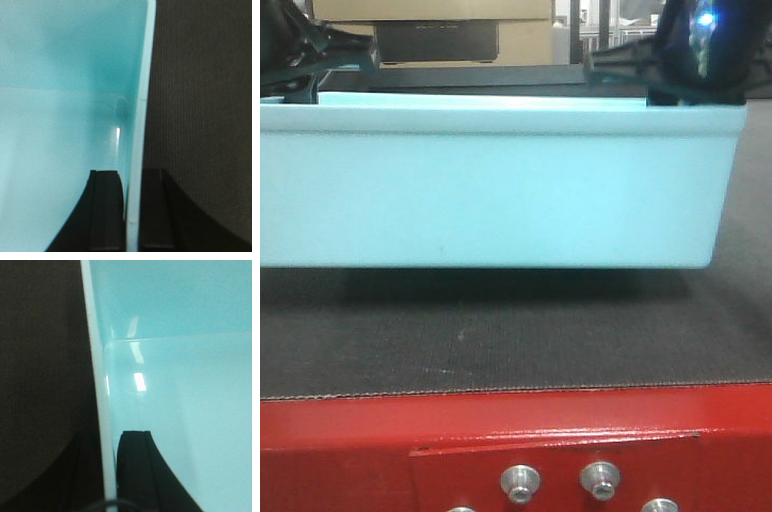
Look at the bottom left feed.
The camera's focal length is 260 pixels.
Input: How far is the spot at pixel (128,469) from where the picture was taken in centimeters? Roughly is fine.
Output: Roughly 8 cm from the viewpoint.
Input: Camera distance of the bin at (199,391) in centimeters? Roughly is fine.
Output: The depth is 21 cm.
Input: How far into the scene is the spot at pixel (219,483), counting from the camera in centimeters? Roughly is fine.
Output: I'd say 20 cm.
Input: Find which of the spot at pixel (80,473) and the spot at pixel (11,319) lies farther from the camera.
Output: The spot at pixel (11,319) is deeper.
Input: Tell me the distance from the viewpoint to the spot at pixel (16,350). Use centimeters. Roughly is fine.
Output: Its depth is about 24 cm.
